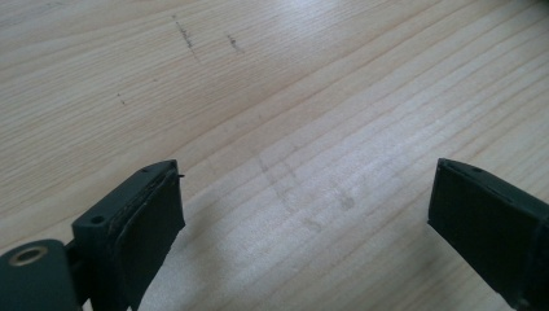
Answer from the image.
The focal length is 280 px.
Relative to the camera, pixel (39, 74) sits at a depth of 5.9 inches.
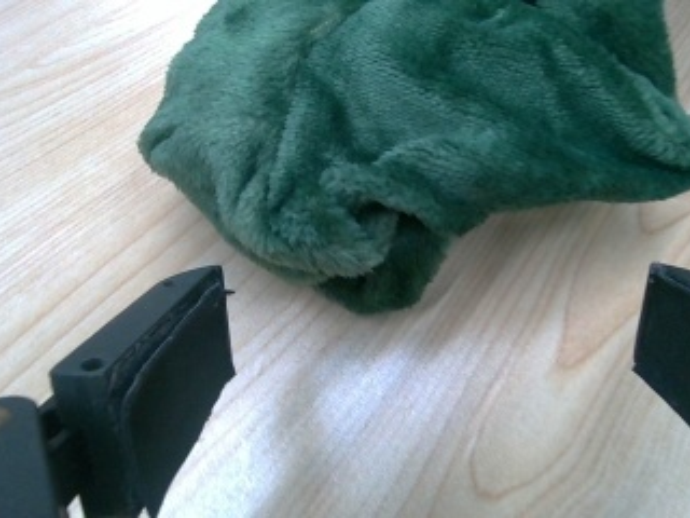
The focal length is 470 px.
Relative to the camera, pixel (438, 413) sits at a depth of 5.1 inches.
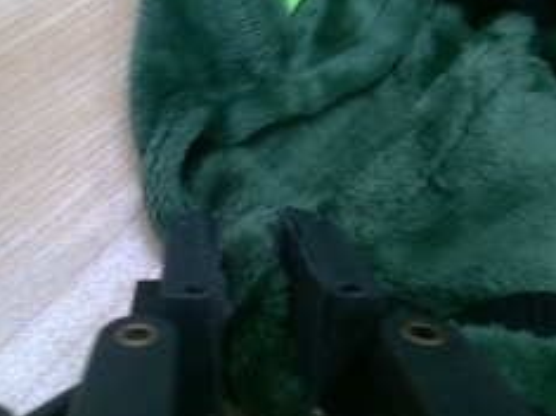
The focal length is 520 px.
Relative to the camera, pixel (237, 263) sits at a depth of 3.5 inches.
